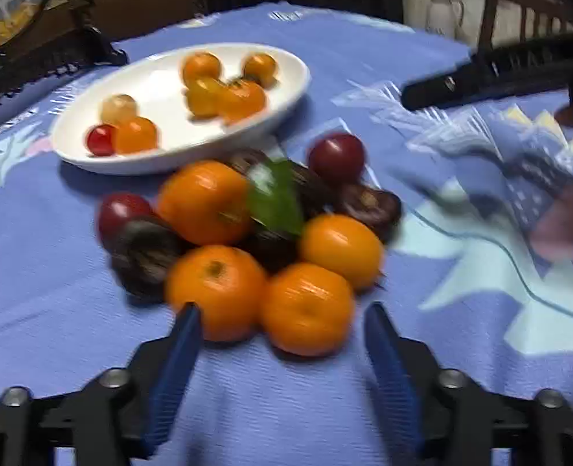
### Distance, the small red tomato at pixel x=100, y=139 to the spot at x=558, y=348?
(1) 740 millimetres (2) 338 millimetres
2

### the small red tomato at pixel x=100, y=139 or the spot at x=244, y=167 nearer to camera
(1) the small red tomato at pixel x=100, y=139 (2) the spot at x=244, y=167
2

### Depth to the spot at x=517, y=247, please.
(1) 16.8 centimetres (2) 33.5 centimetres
1

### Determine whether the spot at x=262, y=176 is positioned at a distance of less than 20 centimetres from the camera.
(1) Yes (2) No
1

